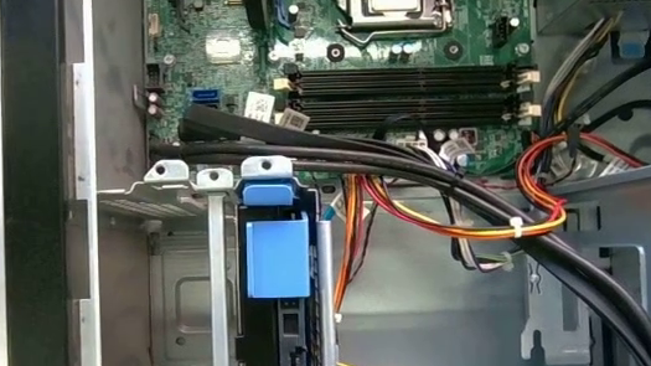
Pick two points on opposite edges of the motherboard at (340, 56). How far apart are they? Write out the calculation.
Real span: about 24.4 cm
Opposite edges: (145, 56), (531, 56)
Apparent span = 531 - 145 = 386 px
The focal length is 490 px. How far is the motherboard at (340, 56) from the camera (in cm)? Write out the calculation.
Depth = focal length * real span / apparent span = 490 * 24.4 / 386 = 31.0 cm
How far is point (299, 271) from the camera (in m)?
0.166
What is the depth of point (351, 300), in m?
0.321
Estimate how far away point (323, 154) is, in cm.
23.8
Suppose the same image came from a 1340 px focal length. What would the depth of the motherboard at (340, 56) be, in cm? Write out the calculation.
Depth = focal length * real span / apparent span = 1340 * 24.4 / 386 = 84.7 cm
